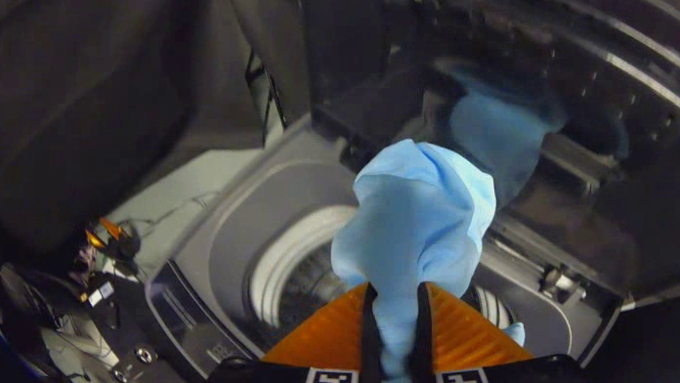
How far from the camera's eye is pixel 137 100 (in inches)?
31.50

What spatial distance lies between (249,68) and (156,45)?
384 millimetres

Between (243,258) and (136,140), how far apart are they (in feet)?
2.856

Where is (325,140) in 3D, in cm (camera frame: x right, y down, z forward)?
(-1.6, -6.2, 33.8)

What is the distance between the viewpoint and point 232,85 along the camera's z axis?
3.342 feet

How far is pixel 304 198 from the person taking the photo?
1.198ft

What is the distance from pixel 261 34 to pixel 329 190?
0.740 meters

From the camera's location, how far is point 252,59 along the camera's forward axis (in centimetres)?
98.2

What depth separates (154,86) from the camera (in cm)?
81.0

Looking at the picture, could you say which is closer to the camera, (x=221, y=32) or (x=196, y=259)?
(x=196, y=259)

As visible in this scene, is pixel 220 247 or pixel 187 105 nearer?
pixel 220 247

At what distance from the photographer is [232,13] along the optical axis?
2.509ft

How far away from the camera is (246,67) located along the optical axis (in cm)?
99.9

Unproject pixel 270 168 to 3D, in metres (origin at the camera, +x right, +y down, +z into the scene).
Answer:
(-0.073, -0.026, 0.327)

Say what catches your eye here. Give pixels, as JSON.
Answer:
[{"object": "washing machine drum", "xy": [292, 270]}, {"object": "light blue garment", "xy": [417, 221]}]

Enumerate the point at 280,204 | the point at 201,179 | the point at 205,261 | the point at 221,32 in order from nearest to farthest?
1. the point at 205,261
2. the point at 280,204
3. the point at 221,32
4. the point at 201,179

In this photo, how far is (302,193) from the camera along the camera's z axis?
35.9 centimetres

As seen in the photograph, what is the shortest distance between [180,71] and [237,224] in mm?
777
